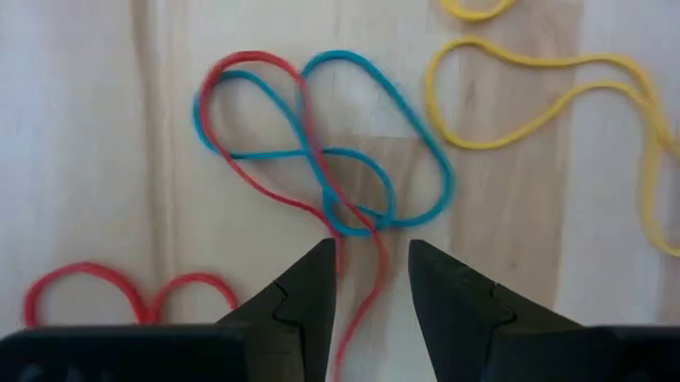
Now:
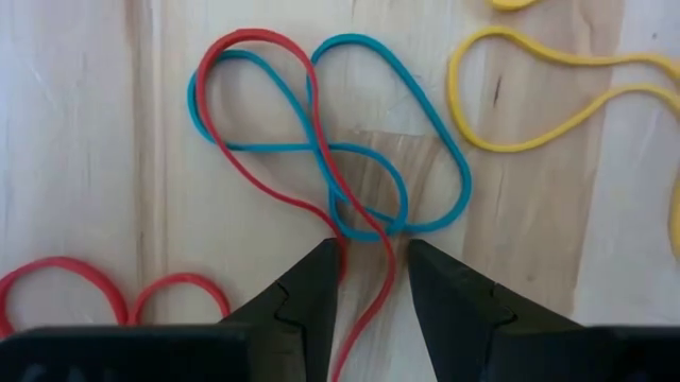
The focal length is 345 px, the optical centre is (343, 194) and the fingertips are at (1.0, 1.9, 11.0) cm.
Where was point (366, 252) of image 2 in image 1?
[359, 246]
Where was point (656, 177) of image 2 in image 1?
[623, 165]
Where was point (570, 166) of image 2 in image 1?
[543, 159]
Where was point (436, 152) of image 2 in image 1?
[418, 152]
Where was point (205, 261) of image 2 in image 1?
[213, 262]
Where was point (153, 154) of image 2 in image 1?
[164, 166]
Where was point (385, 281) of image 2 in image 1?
[378, 273]
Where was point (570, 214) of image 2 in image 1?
[546, 204]
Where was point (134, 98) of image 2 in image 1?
[145, 117]
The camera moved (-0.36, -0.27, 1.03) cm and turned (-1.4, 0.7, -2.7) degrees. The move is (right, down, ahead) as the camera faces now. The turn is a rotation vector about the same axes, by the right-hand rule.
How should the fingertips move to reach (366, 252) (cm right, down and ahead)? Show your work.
Same point in image 1: (359, 246)
Lens distortion: small, but there's too little parallax to triangulate reliably
Estimated depth ≈ 10.6 cm
Right of the camera = (x - centre x) × depth / focal length = (366 - 343) × 10.6 / 345 = 0.7 cm
Down from the camera = (y - centre y) × depth / focal length = (252 - 194) × 10.6 / 345 = 1.8 cm
From the fingertips = (right, down, depth) - fingertips = (0.7, 1.8, 10.6) - (1.0, 1.9, 11.0) = (-0.3, -0.1, -0.4) cm
If I closed now, would that point be between the fingertips? yes
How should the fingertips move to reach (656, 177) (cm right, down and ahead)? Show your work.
Same point in image 1: (623, 165)
Lens distortion: small
Corrected for the turn = (623, 165) rotated by (1.4, -0.7, 2.7) degrees = (618, 170)
Disparity in x = 618 - 656 = -38 px
Pixels from centre = 618 - 343 = 275 px
Depth = (focal length × move right - pixels from centre × move ahead) / disparity = (345 × (-0.36) - 275 × 1.03) / (-38) = (-124.2 - 283.25) / (-38) = -407.45 / (-38) = 10.7 cm
Right of the camera = (x - centre x) × depth / focal length = (656 - 343) × 10.7 / 345 = 9.7 cm
Down from the camera = (y - centre y) × depth / focal length = (177 - 194) × 10.7 / 345 = -0.5 cm
From the fingertips = (right, down, depth) - fingertips = (9.7, -0.5, 10.7) - (1.0, 1.9, 11.0) = (8.7, -2.4, -0.3) cm
If I closed now, would that point be between the fingertips? no
